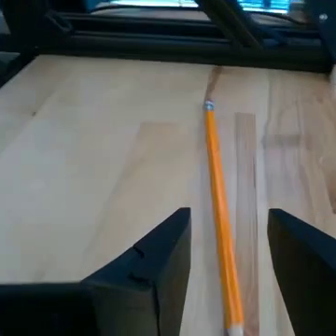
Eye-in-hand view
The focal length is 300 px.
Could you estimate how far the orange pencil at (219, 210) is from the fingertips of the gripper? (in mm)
62
